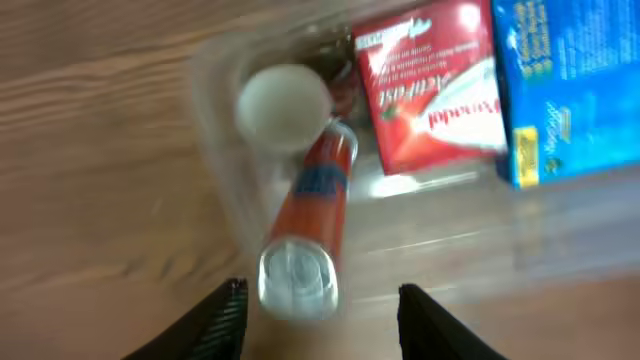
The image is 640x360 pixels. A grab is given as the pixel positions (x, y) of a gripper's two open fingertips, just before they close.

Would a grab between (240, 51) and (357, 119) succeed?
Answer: Yes

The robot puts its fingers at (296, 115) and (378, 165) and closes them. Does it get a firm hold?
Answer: No

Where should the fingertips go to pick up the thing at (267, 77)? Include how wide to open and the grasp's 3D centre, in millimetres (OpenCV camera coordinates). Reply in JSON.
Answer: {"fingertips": [[233, 105], [352, 75]], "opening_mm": 68, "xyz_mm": [-17, -49, 176]}

